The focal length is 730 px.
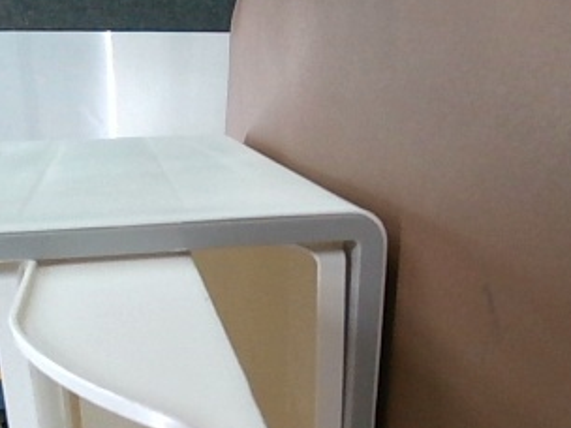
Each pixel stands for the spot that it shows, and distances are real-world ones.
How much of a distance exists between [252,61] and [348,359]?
35.2 cm

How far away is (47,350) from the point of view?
0.625 feet

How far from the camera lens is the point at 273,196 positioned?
1.084 ft

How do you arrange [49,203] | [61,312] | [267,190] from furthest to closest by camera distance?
1. [267,190]
2. [49,203]
3. [61,312]

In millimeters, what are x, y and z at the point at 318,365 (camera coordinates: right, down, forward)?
(14, 66, 313)

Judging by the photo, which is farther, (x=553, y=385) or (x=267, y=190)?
(x=267, y=190)

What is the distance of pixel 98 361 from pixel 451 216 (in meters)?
0.134

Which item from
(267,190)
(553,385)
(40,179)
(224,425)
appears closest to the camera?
(224,425)

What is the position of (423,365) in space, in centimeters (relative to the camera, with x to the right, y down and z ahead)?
(5.3, 5.9, 28.1)

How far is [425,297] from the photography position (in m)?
0.280

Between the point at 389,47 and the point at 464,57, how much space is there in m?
0.070

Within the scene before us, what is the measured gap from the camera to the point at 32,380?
0.286m

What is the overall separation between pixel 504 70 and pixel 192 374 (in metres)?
0.129

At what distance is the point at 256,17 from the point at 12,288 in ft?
1.211

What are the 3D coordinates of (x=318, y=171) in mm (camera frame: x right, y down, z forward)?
(18, -23, 422)

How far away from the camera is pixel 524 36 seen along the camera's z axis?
0.215 metres

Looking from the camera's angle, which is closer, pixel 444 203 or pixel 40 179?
pixel 444 203

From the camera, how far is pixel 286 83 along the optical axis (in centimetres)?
49.1

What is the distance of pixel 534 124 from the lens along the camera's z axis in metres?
0.209

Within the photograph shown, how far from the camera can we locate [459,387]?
251 mm

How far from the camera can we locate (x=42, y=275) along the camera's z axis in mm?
258

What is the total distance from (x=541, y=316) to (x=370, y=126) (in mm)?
154

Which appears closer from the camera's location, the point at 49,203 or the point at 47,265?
the point at 47,265
